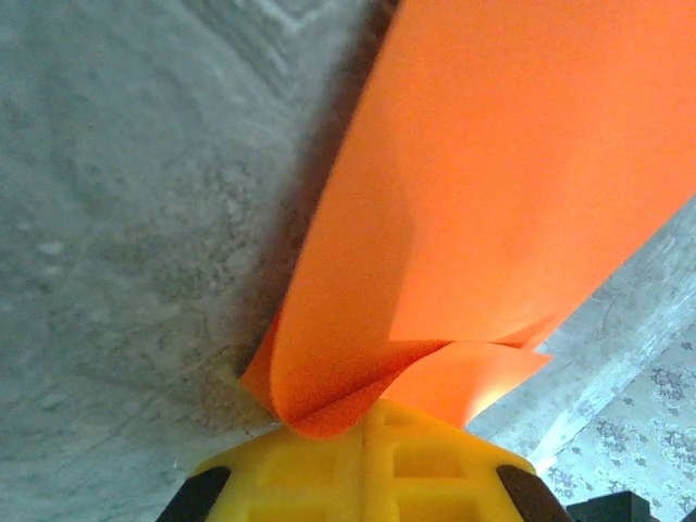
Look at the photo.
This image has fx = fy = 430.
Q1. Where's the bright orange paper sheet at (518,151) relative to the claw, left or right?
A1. Confirmed: right.

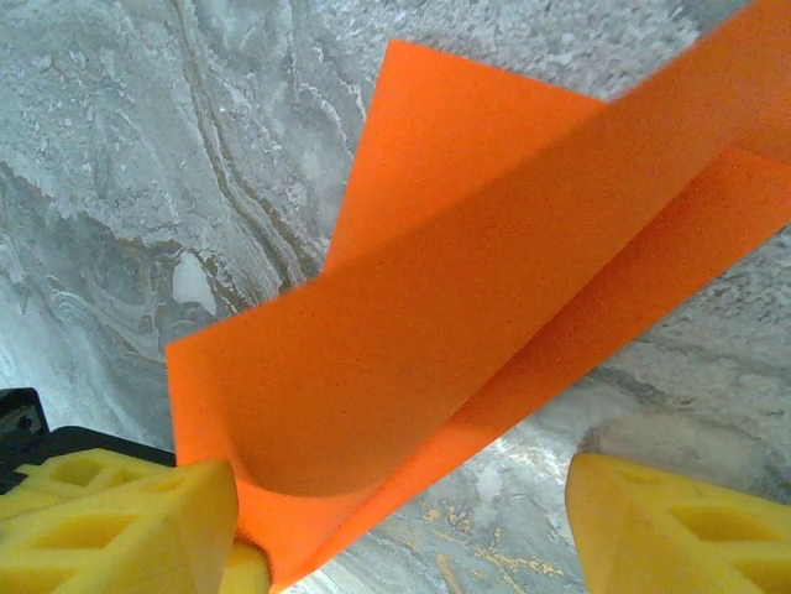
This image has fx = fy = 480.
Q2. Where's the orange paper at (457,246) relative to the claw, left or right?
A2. Confirmed: right.

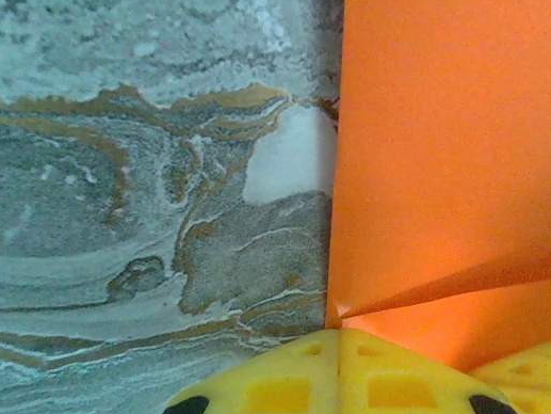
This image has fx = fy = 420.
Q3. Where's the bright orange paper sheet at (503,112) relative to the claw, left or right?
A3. Confirmed: right.

